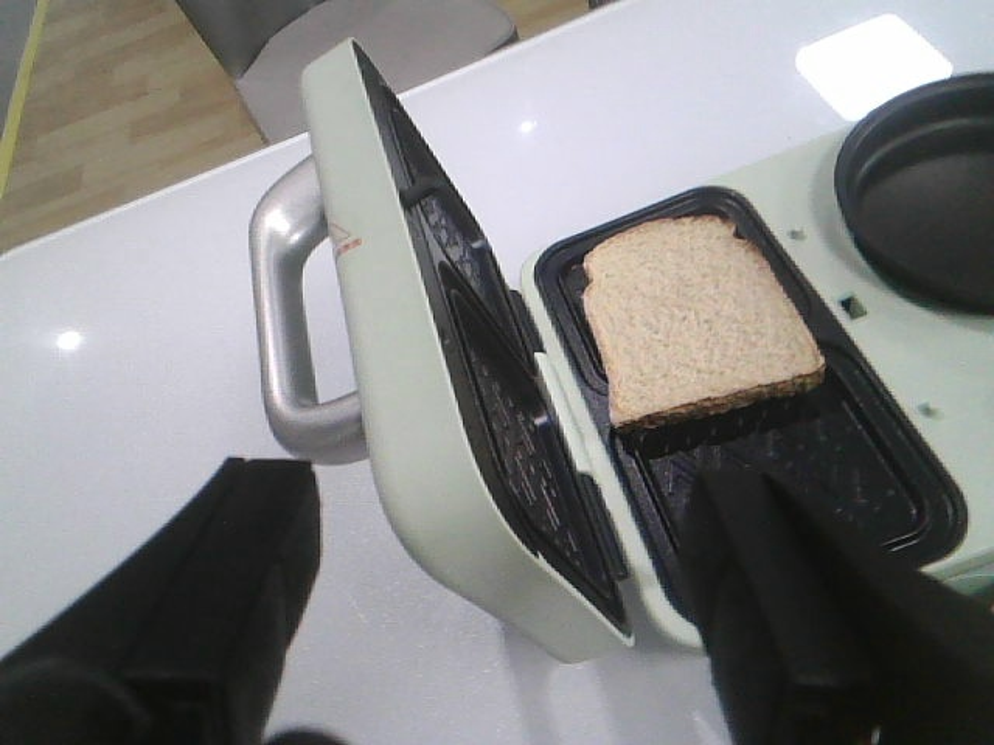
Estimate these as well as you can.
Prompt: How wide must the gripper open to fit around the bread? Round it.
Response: 10 centimetres

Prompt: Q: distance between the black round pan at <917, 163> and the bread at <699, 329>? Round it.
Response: 17 centimetres

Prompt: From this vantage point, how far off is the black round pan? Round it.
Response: 45 centimetres

